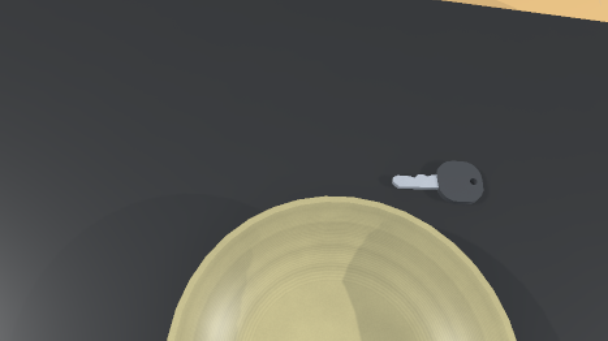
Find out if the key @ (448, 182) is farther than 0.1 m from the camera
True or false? true
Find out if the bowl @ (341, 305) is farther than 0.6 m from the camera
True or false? false
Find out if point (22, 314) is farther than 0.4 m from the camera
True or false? false
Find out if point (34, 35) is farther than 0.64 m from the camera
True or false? false
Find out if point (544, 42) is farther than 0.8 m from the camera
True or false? false
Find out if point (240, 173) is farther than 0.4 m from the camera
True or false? false
